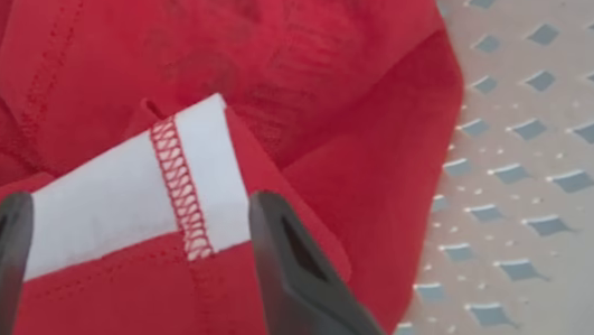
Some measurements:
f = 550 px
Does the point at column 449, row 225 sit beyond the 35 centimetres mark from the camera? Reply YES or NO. NO
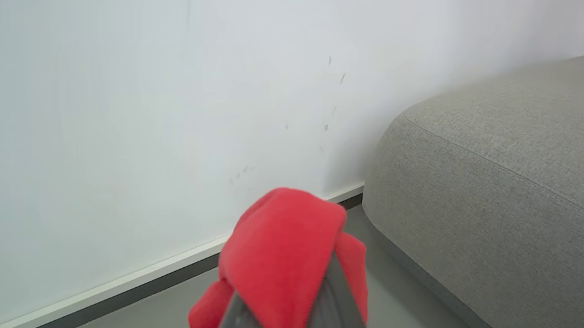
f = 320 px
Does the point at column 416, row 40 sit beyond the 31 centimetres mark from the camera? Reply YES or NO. YES
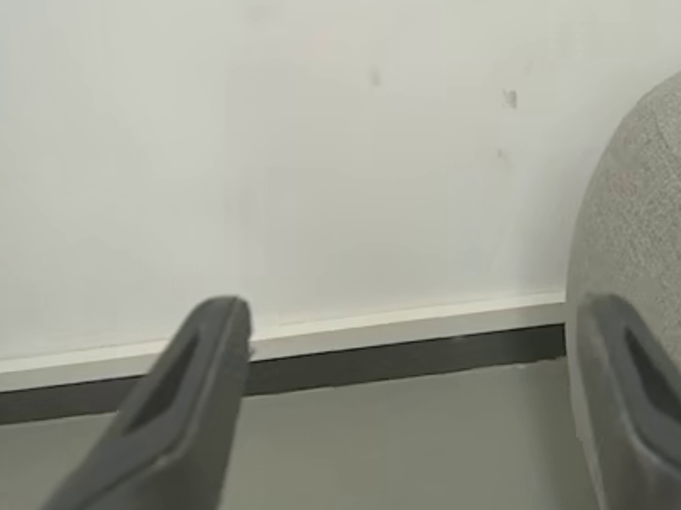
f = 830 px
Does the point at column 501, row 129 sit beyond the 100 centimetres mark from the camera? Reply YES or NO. NO
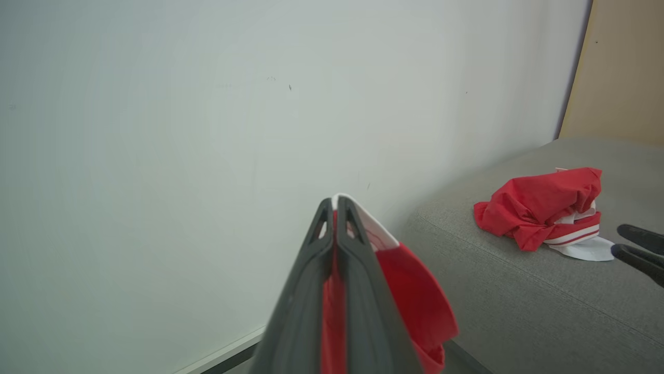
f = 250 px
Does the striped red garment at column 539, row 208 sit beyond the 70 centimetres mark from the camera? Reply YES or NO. NO
